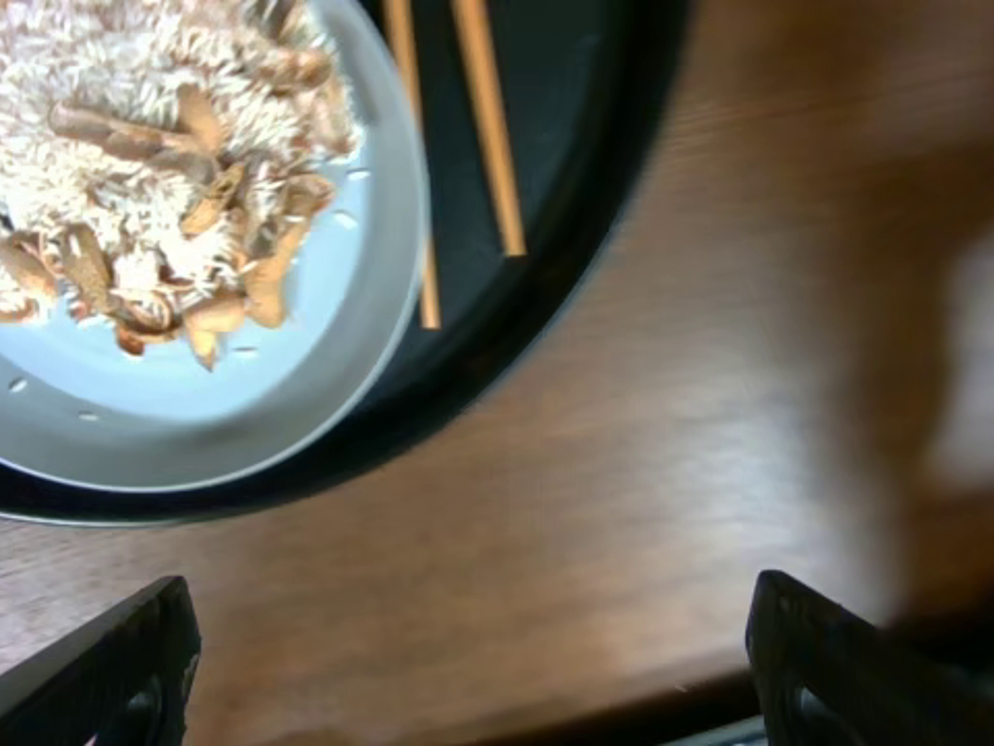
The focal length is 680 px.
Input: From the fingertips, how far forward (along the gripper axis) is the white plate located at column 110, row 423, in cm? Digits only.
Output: 13.2
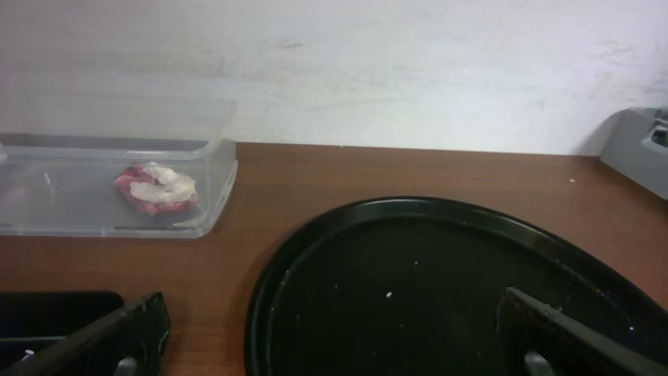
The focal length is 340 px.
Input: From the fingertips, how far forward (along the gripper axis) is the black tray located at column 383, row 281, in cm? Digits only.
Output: 19.0
